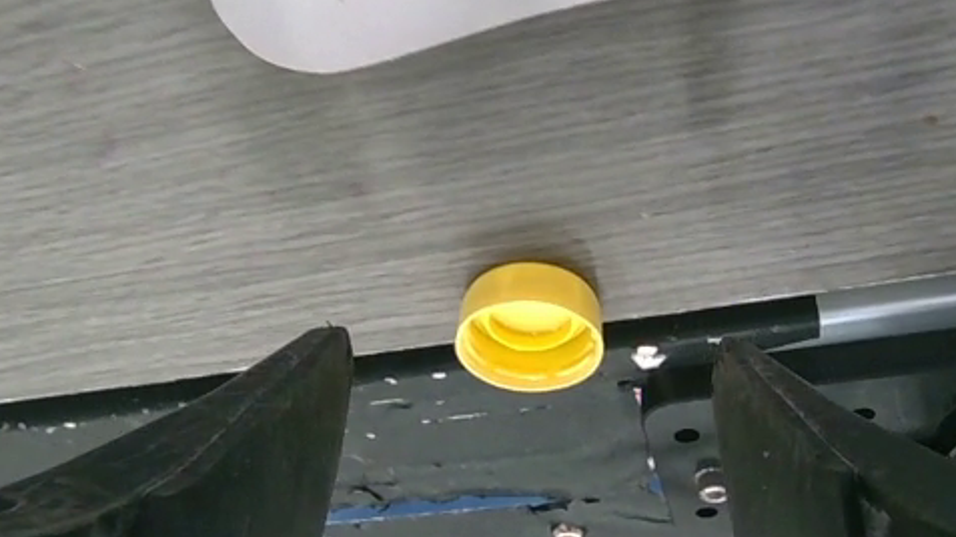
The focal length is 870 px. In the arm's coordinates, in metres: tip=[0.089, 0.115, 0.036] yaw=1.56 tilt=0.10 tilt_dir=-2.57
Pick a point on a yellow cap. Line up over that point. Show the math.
Yellow cap: pixel (530, 331)
Spot straight below the gripper: (537, 231)
Error right in the picture ≈ -0.002 m
Error up in the picture ≈ -0.028 m
Picture right, in the arm's axes = (cos(yaw), sin(yaw)) = (cos(1.56), sin(1.56)) = (0.011, 1.000)
Picture up, in the arm's axes = (-sin(yaw), cos(yaw)) = (-1.000, 0.011)
Move = error right * picture right + error up * picture up = -0.002 * (0.011, 1.000) + (-0.028) * (-1.000, 0.011) = (0.028, -0.002) m
New position = tip + move = (0.089, 0.115) + (0.028, -0.002) = (0.117, 0.113) m
Distance to move = sqrt(0.028^2 + (-0.002)^2) = 0.028 m
Lined up before moving (within 0.02 m)? 0.028 >= 0.02, so no
